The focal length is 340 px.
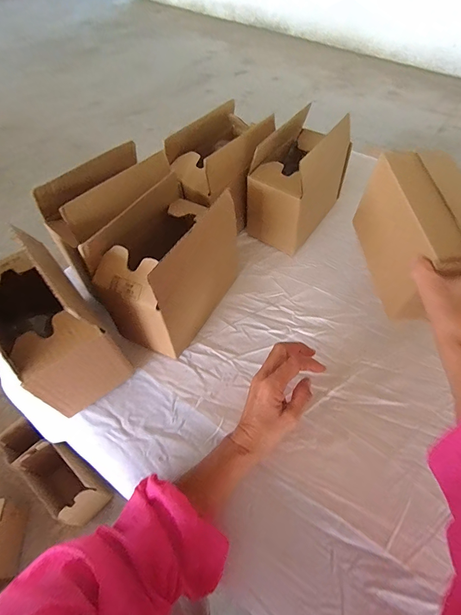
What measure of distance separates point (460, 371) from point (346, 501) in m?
0.190

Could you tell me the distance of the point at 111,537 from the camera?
32.2cm

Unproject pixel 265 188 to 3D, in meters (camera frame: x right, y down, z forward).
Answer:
(0.054, -0.180, 0.523)

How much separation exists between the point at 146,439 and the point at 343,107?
106.70 inches

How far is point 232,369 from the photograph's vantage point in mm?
459

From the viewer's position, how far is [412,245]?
36.2 cm

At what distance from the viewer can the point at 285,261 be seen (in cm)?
57.8

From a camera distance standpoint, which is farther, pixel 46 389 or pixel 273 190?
pixel 273 190

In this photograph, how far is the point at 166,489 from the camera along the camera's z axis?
32.9 cm

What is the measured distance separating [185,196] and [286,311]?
0.771 feet

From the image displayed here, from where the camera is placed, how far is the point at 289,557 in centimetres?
34.2

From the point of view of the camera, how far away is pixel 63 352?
1.162 ft

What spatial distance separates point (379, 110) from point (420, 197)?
8.375 feet

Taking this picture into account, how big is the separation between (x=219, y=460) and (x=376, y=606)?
19.6cm

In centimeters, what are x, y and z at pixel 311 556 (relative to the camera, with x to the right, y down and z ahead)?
(8.2, 25.0, 33.9)

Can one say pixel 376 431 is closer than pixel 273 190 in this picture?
Yes

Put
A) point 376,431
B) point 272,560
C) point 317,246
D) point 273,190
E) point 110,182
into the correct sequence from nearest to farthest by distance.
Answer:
point 272,560 < point 376,431 < point 110,182 < point 273,190 < point 317,246

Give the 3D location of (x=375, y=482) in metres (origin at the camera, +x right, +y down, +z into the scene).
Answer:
(0.160, 0.192, 0.369)

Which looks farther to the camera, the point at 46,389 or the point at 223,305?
the point at 223,305

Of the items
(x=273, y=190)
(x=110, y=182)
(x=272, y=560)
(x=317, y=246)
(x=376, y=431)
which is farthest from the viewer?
(x=317, y=246)

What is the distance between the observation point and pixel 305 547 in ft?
1.127

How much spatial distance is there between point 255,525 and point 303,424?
12.0 centimetres

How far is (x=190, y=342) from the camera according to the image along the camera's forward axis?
0.481m
